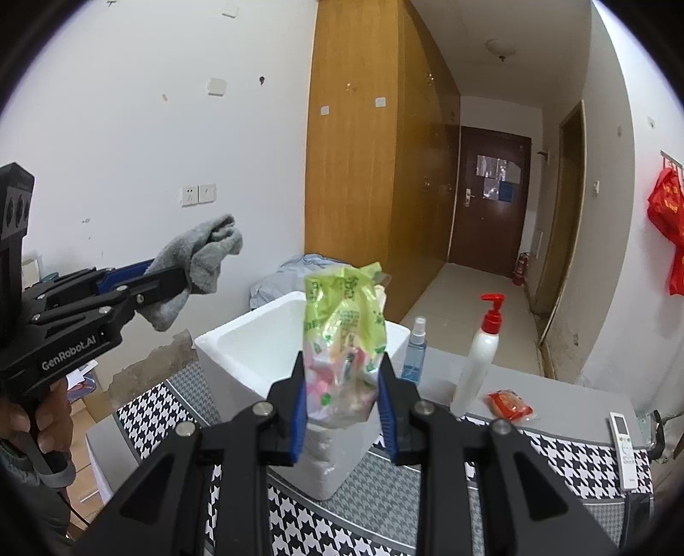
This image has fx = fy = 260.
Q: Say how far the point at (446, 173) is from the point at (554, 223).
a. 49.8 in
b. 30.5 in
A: a.
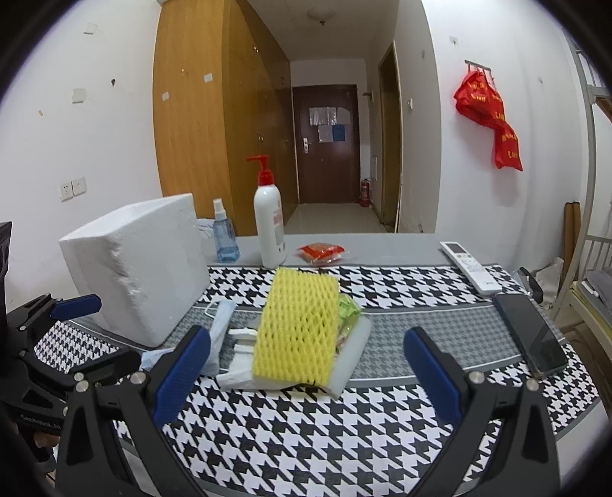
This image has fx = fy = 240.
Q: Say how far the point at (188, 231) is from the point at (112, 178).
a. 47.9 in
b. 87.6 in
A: a.
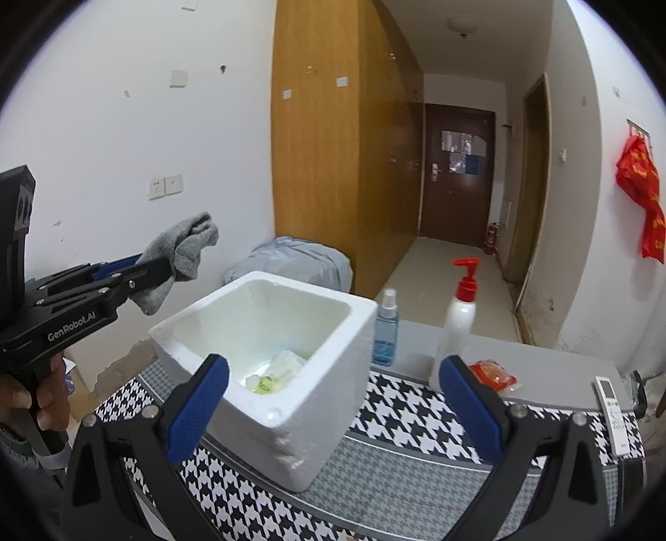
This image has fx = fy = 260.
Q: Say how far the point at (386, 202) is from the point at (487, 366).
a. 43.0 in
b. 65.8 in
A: b.
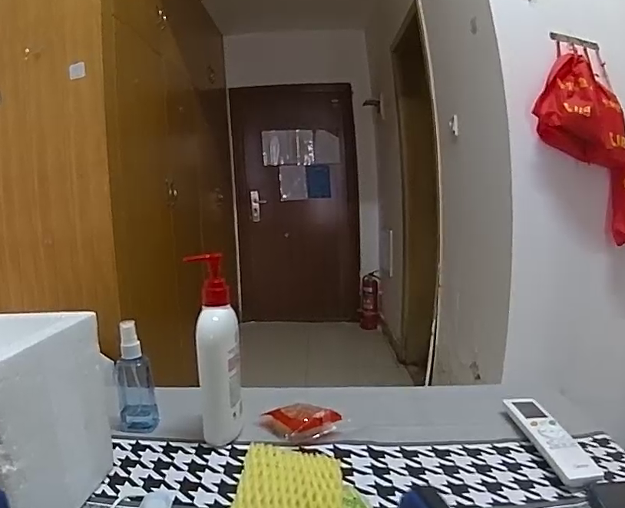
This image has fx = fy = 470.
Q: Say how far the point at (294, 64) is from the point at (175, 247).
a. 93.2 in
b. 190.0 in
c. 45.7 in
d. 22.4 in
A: a.
